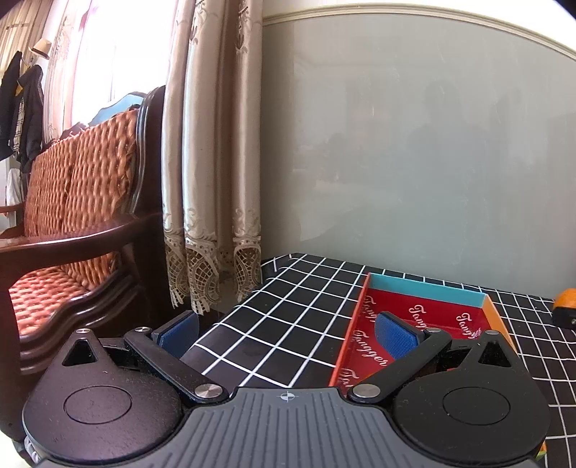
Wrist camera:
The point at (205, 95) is 30.7 cm above the table.
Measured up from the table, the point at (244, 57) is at 39.4 cm.
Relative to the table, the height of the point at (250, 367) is 0.0 cm.
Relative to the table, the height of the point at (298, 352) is 0.0 cm.
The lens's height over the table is 19.6 cm.
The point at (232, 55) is 40.5 cm above the table.
